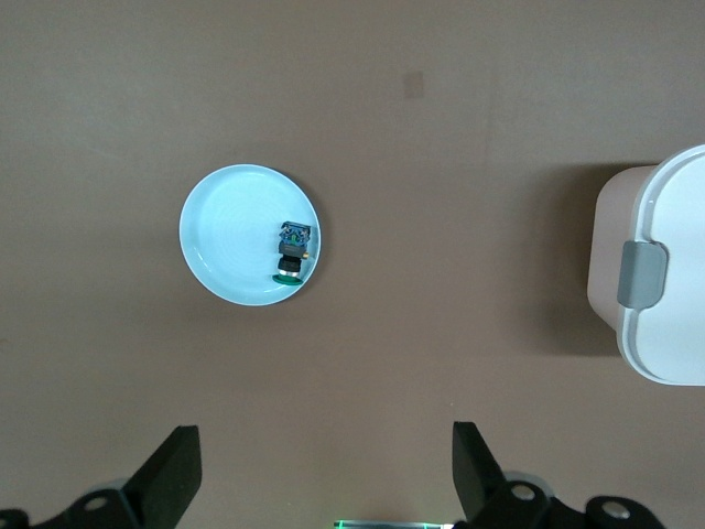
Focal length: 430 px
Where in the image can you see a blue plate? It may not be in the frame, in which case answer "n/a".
column 227, row 237

